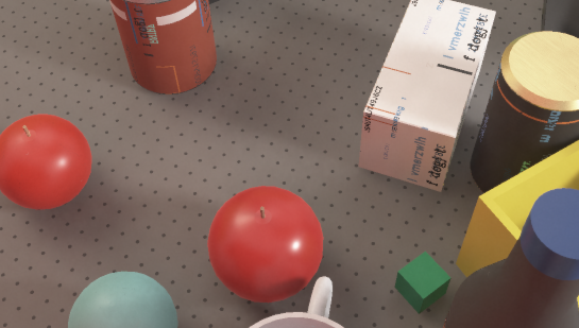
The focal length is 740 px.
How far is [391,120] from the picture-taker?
19.96 inches

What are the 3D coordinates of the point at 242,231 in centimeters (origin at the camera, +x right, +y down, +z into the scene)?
(-2.9, 4.2, 46.1)

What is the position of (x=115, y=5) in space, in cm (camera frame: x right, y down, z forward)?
(-12.9, -11.7, 54.1)

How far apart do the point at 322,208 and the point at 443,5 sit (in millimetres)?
181

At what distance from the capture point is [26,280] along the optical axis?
0.521 metres

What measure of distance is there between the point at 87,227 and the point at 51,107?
0.403 ft

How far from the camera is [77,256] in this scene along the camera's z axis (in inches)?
20.90

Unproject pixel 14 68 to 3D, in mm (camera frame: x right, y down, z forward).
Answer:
(-237, -82, 633)

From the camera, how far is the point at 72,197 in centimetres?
53.8

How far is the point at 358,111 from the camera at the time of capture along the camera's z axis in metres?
0.598

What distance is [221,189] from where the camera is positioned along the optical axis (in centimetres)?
56.0

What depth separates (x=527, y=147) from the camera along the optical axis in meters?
0.482

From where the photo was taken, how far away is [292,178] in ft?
1.849

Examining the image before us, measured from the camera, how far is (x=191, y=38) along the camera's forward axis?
0.567 meters
